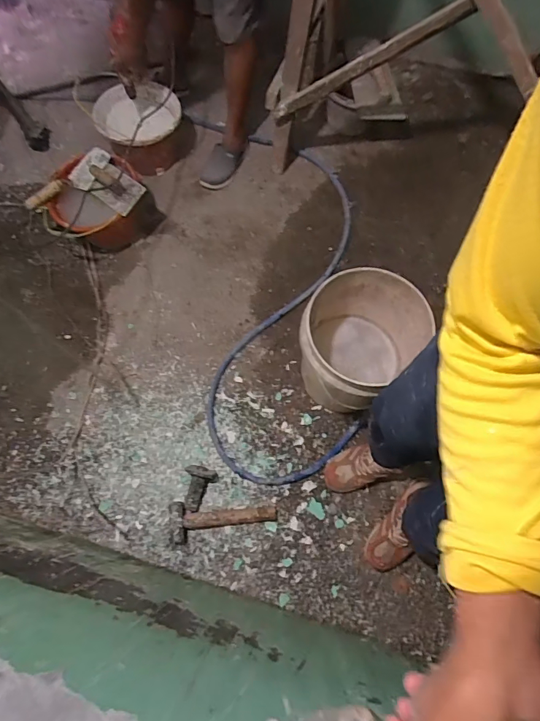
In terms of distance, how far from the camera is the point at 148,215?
1510 millimetres

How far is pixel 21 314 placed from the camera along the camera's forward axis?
136.4cm

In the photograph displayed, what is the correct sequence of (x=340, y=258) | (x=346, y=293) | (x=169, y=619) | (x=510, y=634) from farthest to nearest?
(x=340, y=258) → (x=346, y=293) → (x=169, y=619) → (x=510, y=634)

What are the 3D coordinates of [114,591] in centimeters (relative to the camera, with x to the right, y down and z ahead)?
(-30.7, 45.6, 85.1)

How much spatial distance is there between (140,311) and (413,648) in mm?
1221

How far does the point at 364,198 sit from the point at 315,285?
0.40 metres

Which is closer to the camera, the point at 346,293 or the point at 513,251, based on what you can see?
the point at 513,251

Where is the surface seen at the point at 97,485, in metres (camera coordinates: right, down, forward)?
(-0.486, 0.353, 1.216)

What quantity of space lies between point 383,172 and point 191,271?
0.79 meters

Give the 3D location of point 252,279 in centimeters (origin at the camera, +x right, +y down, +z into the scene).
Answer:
(-5.9, -27.2, 144.2)

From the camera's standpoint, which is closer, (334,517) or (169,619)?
(169,619)

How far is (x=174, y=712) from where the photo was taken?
494mm

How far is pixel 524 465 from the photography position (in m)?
0.31

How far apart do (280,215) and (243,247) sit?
7.07 inches

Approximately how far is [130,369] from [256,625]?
78.1cm

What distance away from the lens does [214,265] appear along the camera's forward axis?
1.45 meters

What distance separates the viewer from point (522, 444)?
313 mm

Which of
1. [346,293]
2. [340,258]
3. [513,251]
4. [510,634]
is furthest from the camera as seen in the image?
[340,258]

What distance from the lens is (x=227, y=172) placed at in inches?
58.80

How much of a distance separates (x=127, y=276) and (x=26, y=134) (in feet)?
2.29

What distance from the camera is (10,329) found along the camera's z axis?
1.36 meters

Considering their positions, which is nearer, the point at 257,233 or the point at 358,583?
the point at 358,583

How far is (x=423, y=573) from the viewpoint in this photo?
3.821ft
